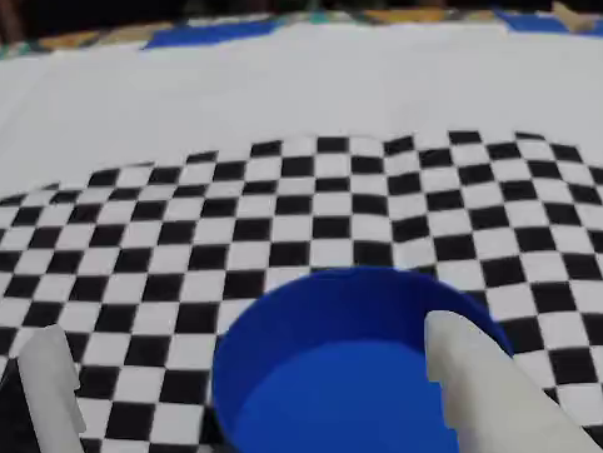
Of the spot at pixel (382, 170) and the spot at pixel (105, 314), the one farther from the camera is the spot at pixel (382, 170).
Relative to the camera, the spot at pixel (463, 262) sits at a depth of 12.6 inches.
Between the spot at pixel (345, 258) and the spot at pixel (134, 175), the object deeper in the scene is the spot at pixel (134, 175).
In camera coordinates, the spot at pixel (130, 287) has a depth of 12.9 inches.
